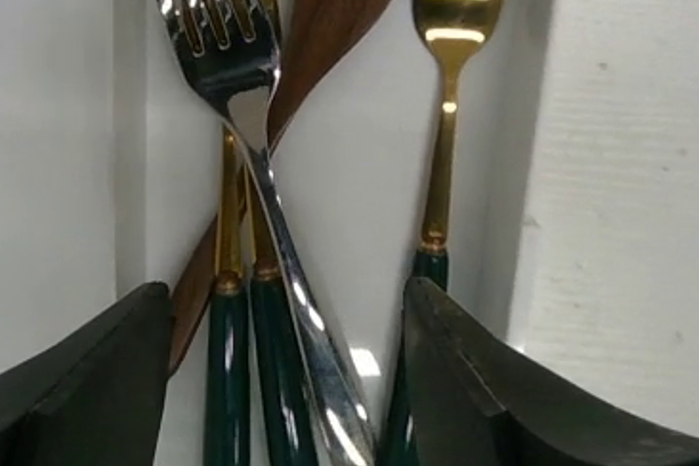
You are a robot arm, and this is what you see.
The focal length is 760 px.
How far away from the fingertips is the forks located at (266, 182)? Use inches. Just the number.
2.5
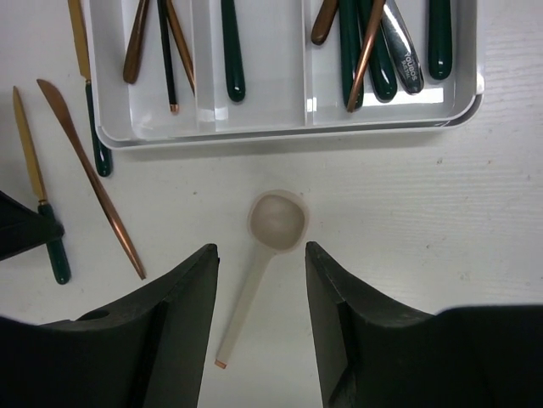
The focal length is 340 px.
How far away from the fingertips is the cream spoon located at (270, 238)? Use inches. Just the number.
4.4
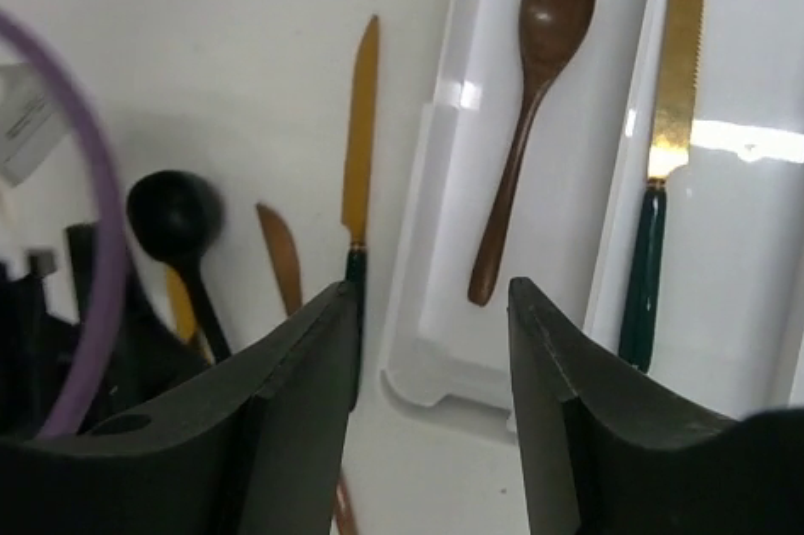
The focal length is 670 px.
How far away from the fingertips is the brown spoon located at (529, 119)? Use inches. Just the number.
6.7
